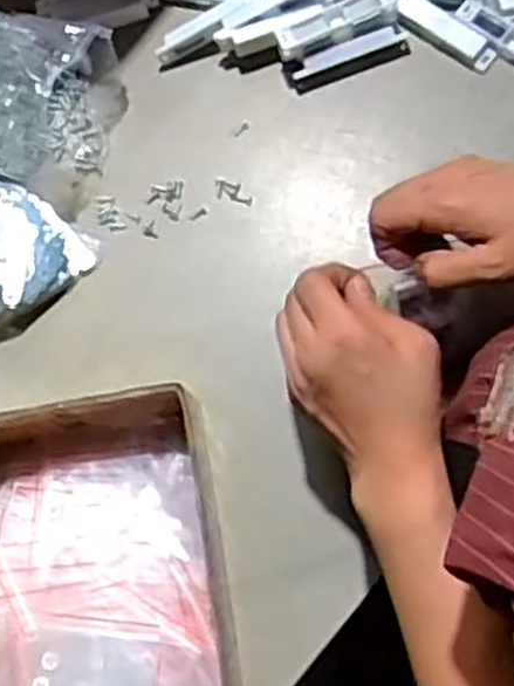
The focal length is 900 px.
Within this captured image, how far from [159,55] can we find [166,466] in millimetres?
321

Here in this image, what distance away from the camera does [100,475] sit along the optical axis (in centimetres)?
62.7

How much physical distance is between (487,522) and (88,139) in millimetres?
451

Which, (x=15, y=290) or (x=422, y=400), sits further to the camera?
(x=15, y=290)

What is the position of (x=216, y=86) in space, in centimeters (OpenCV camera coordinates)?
(-3.2, -20.3, 69.5)

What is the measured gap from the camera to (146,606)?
1.934ft

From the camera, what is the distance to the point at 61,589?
60.0 cm

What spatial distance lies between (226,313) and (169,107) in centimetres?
17.6

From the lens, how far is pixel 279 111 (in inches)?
27.02

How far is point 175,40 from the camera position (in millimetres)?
691

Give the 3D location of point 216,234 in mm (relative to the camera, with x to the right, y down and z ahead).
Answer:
(-31, -82, 672)

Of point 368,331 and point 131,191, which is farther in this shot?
point 131,191

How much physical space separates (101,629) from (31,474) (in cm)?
11.5

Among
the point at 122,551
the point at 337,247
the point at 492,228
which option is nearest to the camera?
the point at 492,228

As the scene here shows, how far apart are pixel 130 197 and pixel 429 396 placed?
29.4 centimetres

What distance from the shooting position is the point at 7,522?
627mm

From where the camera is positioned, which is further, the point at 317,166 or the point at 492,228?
the point at 317,166

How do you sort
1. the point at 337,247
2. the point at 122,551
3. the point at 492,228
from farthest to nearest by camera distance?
the point at 337,247 → the point at 122,551 → the point at 492,228

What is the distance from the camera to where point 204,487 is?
58.3cm

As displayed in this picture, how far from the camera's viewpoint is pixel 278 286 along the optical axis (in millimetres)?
665

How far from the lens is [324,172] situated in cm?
67.3

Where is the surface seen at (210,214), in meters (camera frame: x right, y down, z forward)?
(-0.035, -0.097, 0.673)

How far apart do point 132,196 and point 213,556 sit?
0.277 meters
